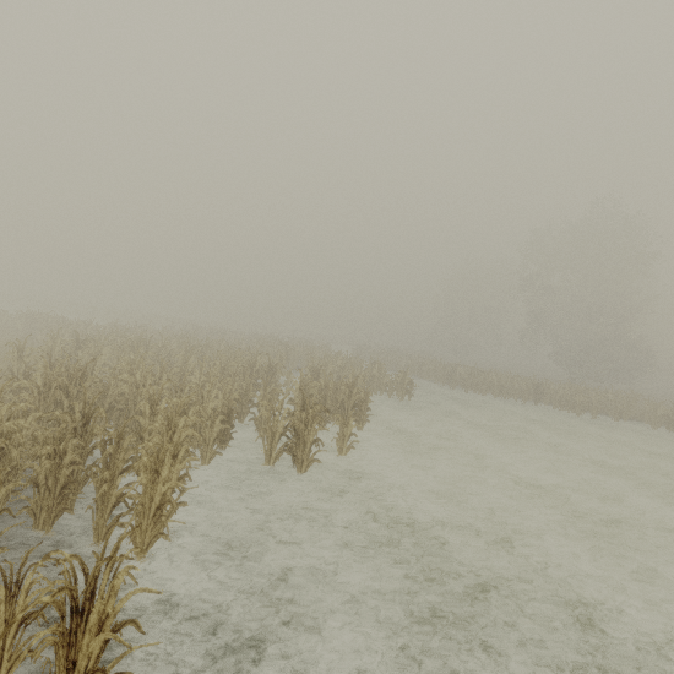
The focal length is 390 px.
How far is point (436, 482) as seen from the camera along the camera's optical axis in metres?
10.4

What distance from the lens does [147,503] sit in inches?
213

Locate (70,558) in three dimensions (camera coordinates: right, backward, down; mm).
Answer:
(-2189, -3328, 1821)

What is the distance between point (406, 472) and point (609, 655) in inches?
231

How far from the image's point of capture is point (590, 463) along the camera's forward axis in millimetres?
14147

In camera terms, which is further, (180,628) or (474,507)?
(474,507)

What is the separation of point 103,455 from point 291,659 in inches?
147

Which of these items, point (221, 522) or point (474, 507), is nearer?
point (221, 522)

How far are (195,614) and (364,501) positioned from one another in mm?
4456

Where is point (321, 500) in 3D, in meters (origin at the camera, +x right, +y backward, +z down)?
(-0.31, -8.41, 3.47)

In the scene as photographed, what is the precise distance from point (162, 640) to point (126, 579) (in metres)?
1.18

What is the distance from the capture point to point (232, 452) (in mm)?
10379

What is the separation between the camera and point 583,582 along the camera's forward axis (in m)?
6.79

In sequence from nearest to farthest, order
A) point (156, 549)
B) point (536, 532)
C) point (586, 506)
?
point (156, 549), point (536, 532), point (586, 506)

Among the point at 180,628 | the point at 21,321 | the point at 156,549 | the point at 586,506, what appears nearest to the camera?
the point at 180,628

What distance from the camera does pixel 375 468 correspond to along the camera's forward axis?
10767 millimetres

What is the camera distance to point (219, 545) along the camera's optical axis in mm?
6297

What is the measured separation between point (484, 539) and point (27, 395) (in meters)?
9.36

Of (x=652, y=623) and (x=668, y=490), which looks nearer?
(x=652, y=623)

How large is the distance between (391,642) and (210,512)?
3802 mm

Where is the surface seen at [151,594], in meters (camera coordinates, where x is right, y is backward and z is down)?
(-2.32, -5.06, 3.23)

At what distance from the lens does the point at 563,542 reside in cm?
813
